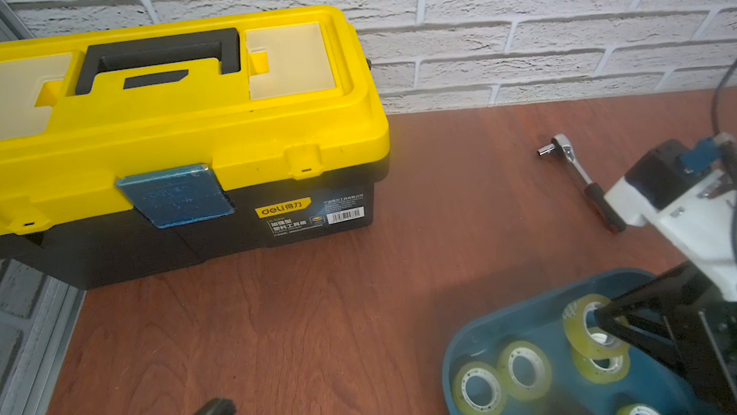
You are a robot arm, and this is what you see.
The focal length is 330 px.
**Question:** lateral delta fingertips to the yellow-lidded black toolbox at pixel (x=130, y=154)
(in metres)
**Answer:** 0.192 m left.

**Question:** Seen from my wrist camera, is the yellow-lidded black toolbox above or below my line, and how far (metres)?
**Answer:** 0.019 m up.

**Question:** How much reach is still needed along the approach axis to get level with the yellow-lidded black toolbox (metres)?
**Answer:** 0.173 m.

